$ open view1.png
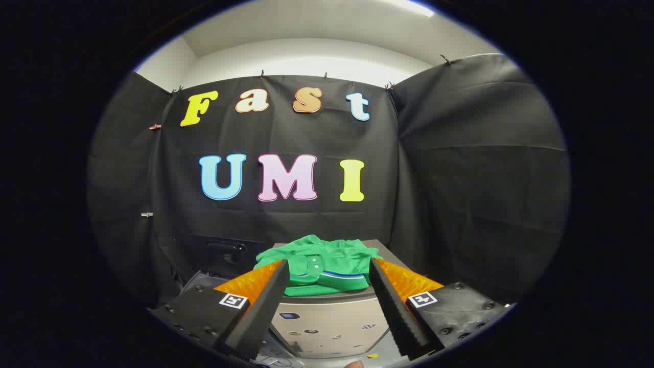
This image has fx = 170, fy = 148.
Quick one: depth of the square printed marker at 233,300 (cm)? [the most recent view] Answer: About 5.7 centimetres
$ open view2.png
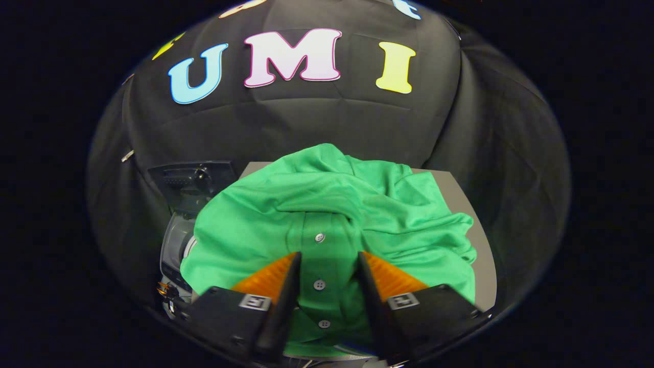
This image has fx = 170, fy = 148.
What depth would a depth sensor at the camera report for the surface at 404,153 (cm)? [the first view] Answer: About 98.8 centimetres
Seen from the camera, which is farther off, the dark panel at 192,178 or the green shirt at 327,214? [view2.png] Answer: The dark panel
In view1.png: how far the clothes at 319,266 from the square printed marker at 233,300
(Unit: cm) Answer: About 33.3 centimetres
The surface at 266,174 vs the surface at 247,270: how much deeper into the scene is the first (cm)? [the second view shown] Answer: About 11.2 centimetres
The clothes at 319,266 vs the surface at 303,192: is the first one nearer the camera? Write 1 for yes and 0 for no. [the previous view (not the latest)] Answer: 1
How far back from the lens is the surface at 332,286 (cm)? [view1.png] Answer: About 27.2 centimetres
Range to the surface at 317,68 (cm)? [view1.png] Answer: About 99.9 centimetres
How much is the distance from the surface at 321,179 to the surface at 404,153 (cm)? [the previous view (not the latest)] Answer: About 57.3 centimetres
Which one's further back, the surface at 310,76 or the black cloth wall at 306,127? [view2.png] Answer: The black cloth wall at 306,127
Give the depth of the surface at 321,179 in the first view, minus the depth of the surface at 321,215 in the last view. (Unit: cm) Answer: 84.4 centimetres
